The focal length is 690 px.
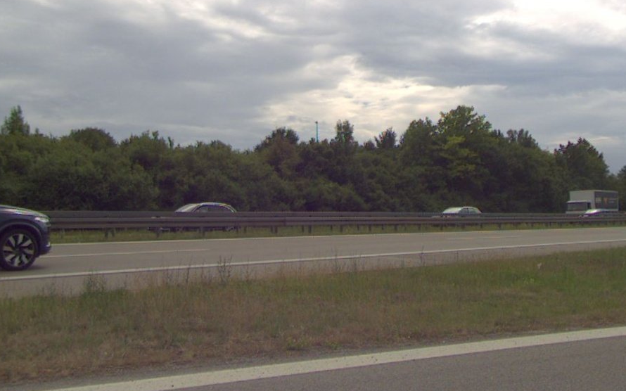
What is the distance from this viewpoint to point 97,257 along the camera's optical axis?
46.0ft

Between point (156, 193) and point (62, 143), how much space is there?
290 inches

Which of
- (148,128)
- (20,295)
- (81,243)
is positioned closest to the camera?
(20,295)

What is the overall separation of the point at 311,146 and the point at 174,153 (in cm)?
1587

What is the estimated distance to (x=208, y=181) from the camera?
48760 mm

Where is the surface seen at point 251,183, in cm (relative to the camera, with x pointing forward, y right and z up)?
(5326, -482, 92)

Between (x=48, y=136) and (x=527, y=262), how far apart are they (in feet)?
136

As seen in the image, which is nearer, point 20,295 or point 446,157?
point 20,295

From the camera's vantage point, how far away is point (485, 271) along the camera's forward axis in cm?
1342

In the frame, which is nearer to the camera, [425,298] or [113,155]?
[425,298]

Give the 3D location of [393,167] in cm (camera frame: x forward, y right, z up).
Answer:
(6961, 794, 274)

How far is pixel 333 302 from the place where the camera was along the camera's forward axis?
9203mm

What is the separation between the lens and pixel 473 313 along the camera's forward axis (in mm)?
8264

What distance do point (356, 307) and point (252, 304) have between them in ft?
4.36

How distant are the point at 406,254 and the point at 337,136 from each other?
49433mm

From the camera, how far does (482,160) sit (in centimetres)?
7805

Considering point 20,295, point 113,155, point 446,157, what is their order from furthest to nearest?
1. point 446,157
2. point 113,155
3. point 20,295

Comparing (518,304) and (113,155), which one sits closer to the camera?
(518,304)

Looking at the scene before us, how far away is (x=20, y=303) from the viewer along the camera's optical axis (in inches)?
311

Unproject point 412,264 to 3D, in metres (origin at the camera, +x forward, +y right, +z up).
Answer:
(13.70, 1.94, -1.30)

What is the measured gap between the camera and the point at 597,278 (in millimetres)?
12903

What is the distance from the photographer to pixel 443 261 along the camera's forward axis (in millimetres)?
14005

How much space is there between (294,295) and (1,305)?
376 cm
